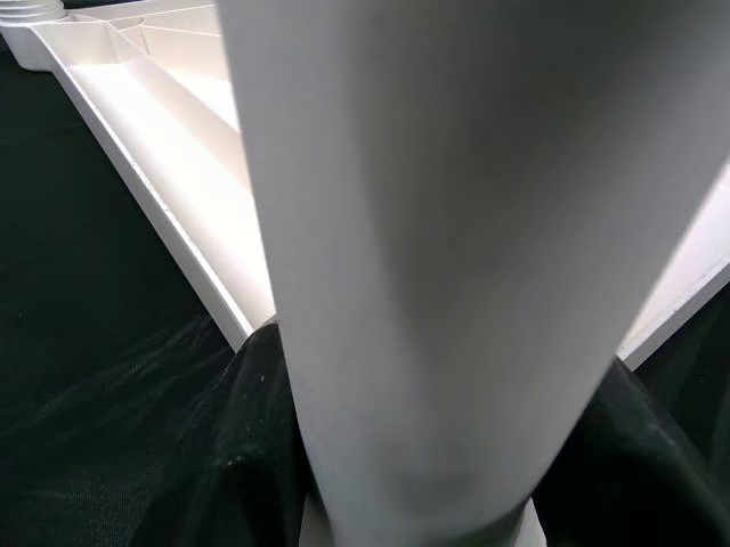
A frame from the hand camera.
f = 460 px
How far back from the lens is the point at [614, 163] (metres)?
Its depth is about 0.045 m.
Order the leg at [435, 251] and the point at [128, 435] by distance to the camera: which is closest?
Should be the leg at [435, 251].
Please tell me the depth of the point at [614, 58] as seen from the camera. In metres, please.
The point at [614, 58] sits about 0.039 m away.
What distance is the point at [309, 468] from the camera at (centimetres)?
Looks like 6.5 cm.
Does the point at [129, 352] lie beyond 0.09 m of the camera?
yes
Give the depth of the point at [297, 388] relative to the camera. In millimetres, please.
Approximately 60 mm.
